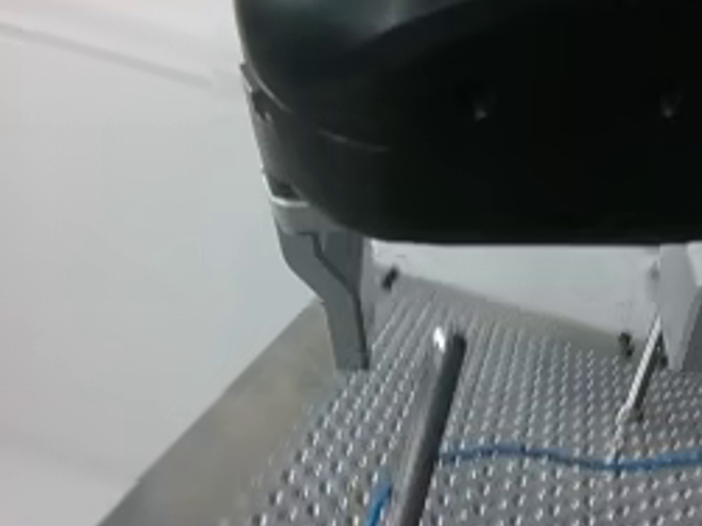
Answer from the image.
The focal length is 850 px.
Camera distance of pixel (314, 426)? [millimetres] 491 millimetres
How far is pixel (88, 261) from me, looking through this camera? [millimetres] 1395 millimetres
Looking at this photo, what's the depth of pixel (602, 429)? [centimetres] 55.1 centimetres
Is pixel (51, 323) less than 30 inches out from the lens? no
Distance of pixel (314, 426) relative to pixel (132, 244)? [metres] 0.936 metres
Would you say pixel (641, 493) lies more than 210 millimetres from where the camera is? yes
